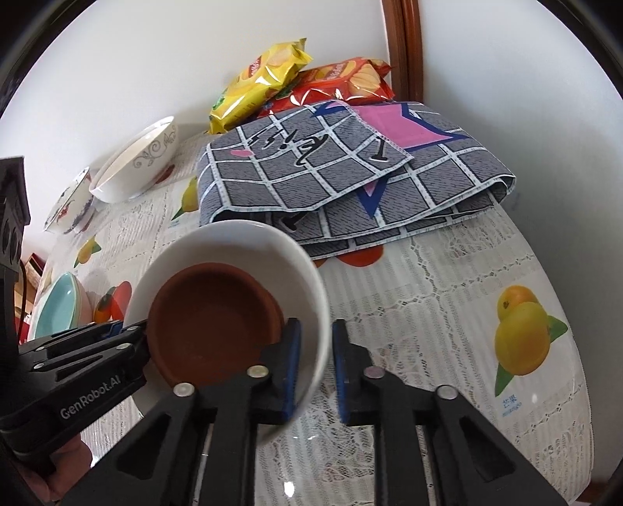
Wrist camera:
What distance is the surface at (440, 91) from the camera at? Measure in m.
0.31 meters
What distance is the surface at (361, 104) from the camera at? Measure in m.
0.24 meters
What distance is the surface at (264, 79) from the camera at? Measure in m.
0.24 meters
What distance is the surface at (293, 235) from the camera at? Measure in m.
0.16 meters
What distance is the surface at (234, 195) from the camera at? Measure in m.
0.14 meters
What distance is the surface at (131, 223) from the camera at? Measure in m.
0.26 meters
